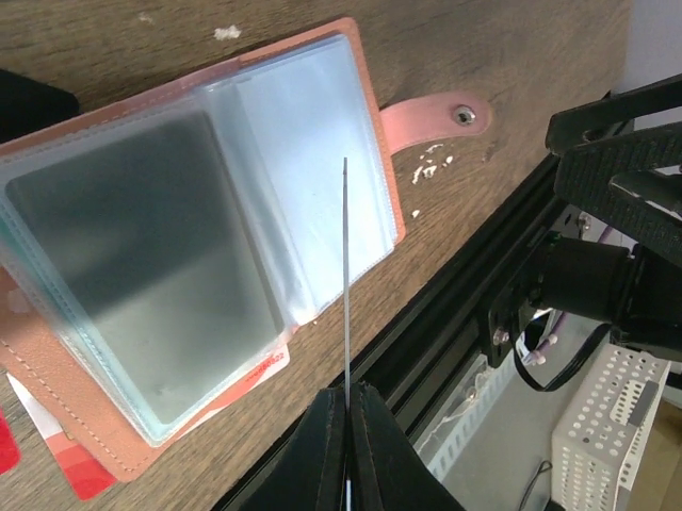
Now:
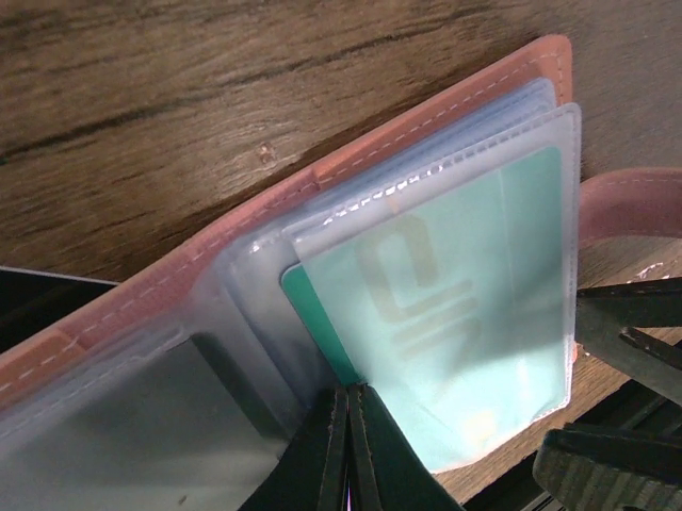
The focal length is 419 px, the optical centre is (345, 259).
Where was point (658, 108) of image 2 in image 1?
[388, 25]
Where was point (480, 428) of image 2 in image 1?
[335, 236]
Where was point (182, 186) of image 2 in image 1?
[99, 33]
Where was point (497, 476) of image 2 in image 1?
[380, 327]
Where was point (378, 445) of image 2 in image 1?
on the gripper
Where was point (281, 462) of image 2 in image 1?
on the gripper
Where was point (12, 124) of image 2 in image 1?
out of view
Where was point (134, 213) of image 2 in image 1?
[72, 46]
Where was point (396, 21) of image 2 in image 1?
out of view
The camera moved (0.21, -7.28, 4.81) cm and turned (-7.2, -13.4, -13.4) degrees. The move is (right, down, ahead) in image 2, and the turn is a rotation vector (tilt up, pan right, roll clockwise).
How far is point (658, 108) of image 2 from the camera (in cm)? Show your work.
Match in image 1: (388, 25)
Lens distortion: small
Without the rotation = (388, 25) rotated by (7.2, 13.4, 13.4) degrees = (570, -38)
Disparity in y = -38 − 108 = -146 px
Pixels from centre = -38 − 259 = -297 px
Depth = (focal length × move down − pixels from centre × move ahead) ÷ disparity = (419 × (-7.28) − (-297) × 4.81) ÷ (-146) = (-3050.32 − (-1428.57)) ÷ (-146) = -1621.75 ÷ (-146) = 11.1 cm
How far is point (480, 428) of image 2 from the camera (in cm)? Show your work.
Match in image 1: (335, 236)
Lens distortion: small
Without the rotation = (335, 236) rotated by (7.2, 13.4, 13.4) degrees = (446, 192)
Disparity in y = 192 − 428 = -236 px
Pixels from centre = 192 − 259 = -67 px
Depth = (focal length × move down − pixels from centre × move ahead) ÷ disparity = (419 × (-7.28) − (-67) × 4.81) ÷ (-236) = (-3050.32 − (-322.27)) ÷ (-236) = -2728.05 ÷ (-236) = 11.6 cm
